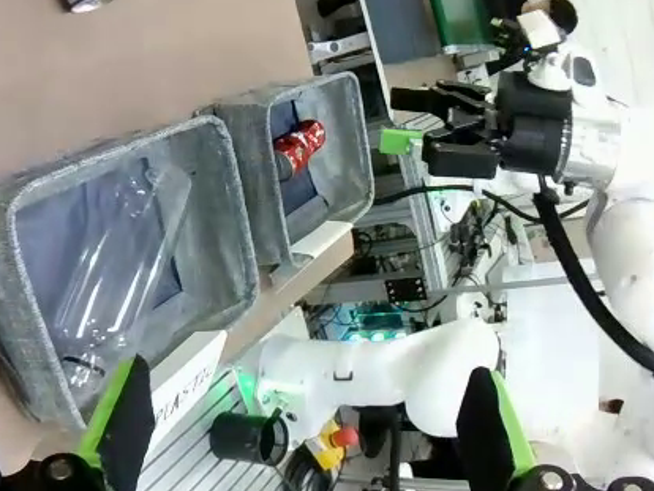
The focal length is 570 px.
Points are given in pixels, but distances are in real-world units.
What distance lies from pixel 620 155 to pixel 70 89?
1.765 ft

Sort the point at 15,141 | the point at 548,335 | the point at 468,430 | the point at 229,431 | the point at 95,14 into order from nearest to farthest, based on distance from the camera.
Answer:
the point at 468,430 → the point at 15,141 → the point at 95,14 → the point at 229,431 → the point at 548,335

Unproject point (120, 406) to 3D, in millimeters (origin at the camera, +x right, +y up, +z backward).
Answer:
(-45, -36, -118)

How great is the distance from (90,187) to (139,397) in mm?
467

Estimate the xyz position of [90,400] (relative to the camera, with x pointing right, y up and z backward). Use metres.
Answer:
(-0.224, -0.150, -0.504)

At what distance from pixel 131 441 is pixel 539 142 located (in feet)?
1.467

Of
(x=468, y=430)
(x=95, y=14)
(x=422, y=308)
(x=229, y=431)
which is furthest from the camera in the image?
(x=422, y=308)

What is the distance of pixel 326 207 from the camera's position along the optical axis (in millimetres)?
943

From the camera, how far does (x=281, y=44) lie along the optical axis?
90.5 cm

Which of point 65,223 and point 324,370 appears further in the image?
point 324,370

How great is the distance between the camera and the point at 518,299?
6.280 ft

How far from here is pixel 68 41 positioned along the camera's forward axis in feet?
1.751

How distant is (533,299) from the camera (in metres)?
1.891

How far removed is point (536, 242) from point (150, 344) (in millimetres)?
2538

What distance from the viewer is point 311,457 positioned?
1081mm

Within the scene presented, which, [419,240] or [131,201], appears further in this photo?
[419,240]

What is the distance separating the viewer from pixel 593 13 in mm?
2818

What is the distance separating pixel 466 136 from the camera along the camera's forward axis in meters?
0.494

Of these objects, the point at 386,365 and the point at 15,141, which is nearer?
the point at 15,141

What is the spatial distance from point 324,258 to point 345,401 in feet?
0.807

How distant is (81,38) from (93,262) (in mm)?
244

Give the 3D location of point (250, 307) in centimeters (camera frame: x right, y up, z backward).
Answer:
(-8.4, -6.8, -62.4)

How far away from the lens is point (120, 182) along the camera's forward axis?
0.581m
